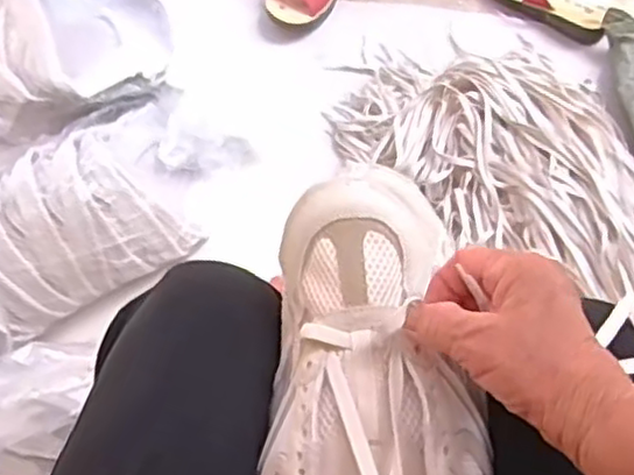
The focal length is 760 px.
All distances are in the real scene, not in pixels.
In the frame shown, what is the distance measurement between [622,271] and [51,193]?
0.60 metres

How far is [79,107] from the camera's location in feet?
2.73

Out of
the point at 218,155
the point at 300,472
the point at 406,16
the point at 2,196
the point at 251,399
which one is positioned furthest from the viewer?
the point at 406,16

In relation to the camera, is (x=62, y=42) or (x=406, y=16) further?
(x=406, y=16)

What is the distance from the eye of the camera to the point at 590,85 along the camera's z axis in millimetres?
994

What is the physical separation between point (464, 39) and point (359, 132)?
23.3 cm

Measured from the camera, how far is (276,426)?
39.9 cm

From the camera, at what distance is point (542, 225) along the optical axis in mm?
829

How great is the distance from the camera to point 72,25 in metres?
0.89

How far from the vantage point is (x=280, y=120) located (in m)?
0.97

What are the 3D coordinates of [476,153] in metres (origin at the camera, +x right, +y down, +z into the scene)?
(0.188, -0.099, 0.883)

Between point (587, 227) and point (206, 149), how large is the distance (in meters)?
0.46

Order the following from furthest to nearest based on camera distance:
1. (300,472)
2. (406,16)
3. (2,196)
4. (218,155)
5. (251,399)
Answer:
(406,16)
(218,155)
(2,196)
(251,399)
(300,472)

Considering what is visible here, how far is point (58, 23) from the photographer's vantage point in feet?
2.89

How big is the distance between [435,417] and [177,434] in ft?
0.42

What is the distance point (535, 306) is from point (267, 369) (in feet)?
0.54

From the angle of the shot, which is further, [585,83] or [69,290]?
[585,83]

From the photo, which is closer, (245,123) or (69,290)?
(69,290)

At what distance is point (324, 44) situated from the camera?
107.4 cm

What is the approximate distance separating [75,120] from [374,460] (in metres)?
0.60

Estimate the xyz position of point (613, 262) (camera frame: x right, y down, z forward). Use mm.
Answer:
(322, 27, 802)

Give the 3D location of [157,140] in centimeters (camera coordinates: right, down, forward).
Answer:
(-18.6, -11.4, 91.7)

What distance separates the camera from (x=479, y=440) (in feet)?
1.25
